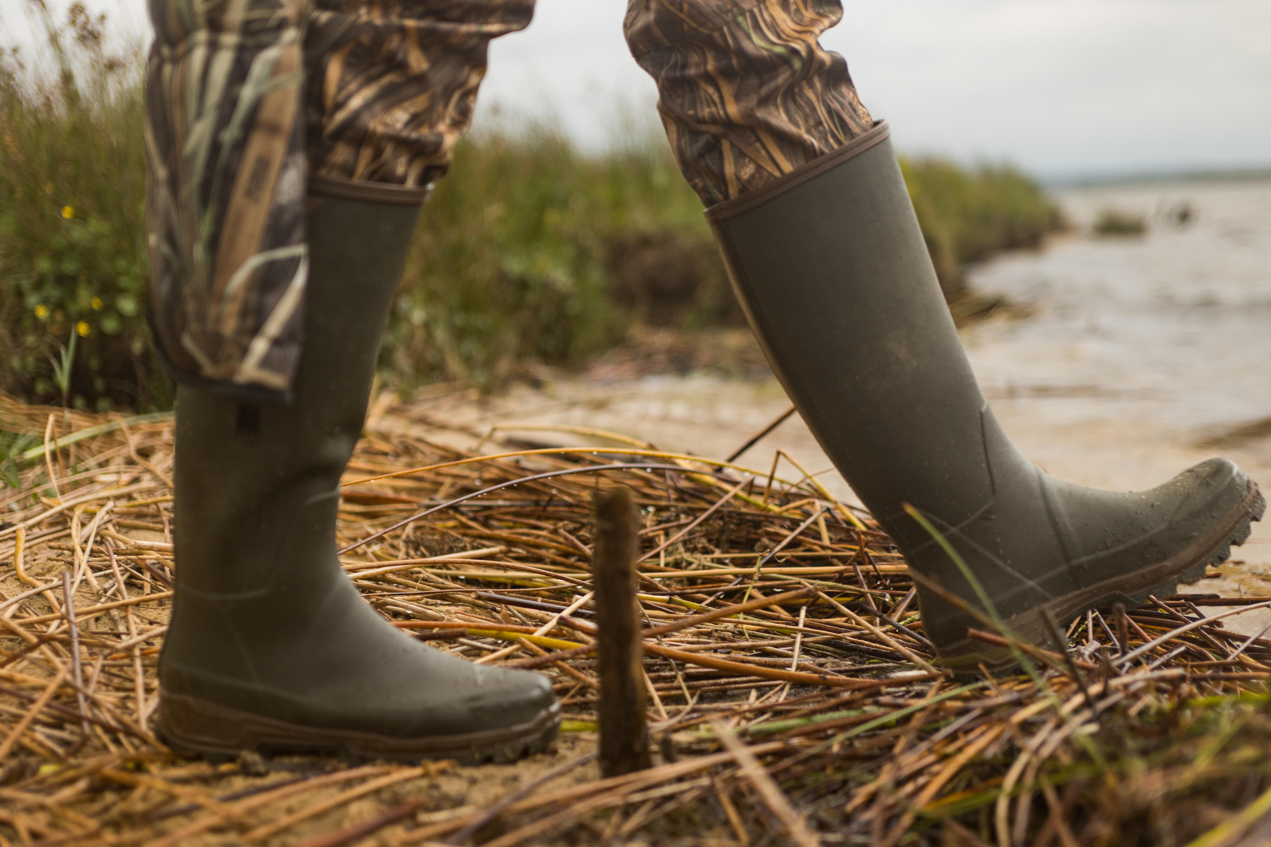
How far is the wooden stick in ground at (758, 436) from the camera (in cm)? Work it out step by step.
Opposite edges: (727, 461), (795, 408)
Physical size ≈ 16.2 cm
Size in pixels = sqrt((795 - 727)^2 + (461 - 408)^2) = 86 px
Focal length ≈ 910 px
Distance from the camera = focal length * physical size / size in pixels = 910 * 16.2 / 86 = 171.4 cm
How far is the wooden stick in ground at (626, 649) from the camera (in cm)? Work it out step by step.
Opposite edges: (616, 486), (626, 773)
Physical size ≈ 26.8 cm
Size in pixels = sqrt((626 - 616)^2 + (773 - 486)^2) = 287 px
Distance from the camera = focal length * physical size / size in pixels = 910 * 26.8 / 287 = 85.0 cm
